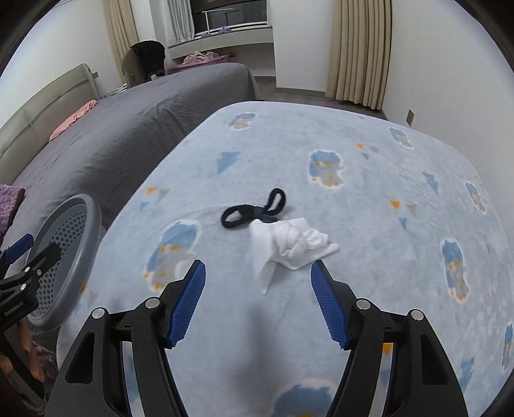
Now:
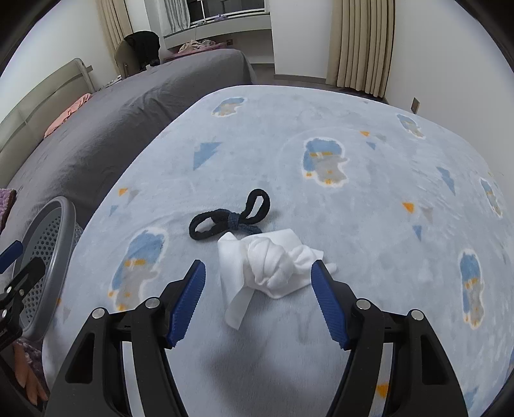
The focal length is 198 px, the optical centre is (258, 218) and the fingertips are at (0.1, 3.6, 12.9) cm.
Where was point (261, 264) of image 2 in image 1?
[284, 238]
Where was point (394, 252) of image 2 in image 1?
[384, 237]
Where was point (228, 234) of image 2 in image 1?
[256, 220]
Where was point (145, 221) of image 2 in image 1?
[177, 215]
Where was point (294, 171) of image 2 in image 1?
[303, 177]
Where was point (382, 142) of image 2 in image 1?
[375, 153]
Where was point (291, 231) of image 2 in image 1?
[303, 219]
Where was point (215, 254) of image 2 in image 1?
[243, 238]
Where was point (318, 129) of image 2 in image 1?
[321, 142]
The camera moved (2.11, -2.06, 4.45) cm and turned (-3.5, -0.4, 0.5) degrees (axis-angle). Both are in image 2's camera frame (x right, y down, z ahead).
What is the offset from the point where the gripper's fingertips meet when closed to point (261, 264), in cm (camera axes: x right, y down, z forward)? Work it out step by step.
Same point in image 1: (284, 238)
Lens distortion: small
With the camera's turn undone = (284, 238) rotated by (3.5, 0.4, -0.5) degrees = (285, 226)
Shift in y = 226 − 264 = -38 px
Pixels from centre = 226 − 218 = 8 px
Depth = (focal length × move down − pixels from centre × move ahead) / shift = (198 × (-2.06) − 8 × 4.45) / (-38) = (-407.88 − 35.6) / (-38) = -443.48 / (-38) = 11.7 cm
Right of the camera = (x − centre x) × depth / focal length = (261 − 258) × 11.7 / 198 = 0.2 cm
Down from the camera = (y − centre y) × depth / focal length = (264 − 218) × 11.7 / 198 = 2.7 cm
From the fingertips = (right, down, depth) − fingertips = (0.2, 2.7, 11.7) − (0.1, 3.6, 12.9) = (0.1, -0.9, -1.2) cm
If I closed now, would that point be between the fingertips? maybe
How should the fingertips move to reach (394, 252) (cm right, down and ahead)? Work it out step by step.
Same point in image 1: (384, 237)
Lens distortion: too large to triangulate
Estimated depth ≈ 13.8 cm
Right of the camera ≈ 11.7 cm
Down from the camera ≈ 2.9 cm
From the fingertips = (right, down, depth) − fingertips = (11.7, 2.9, 13.8) − (0.1, 3.6, 12.9) = (11.6, -0.7, 0.9) cm
If I closed now, would that point be between the fingertips? no
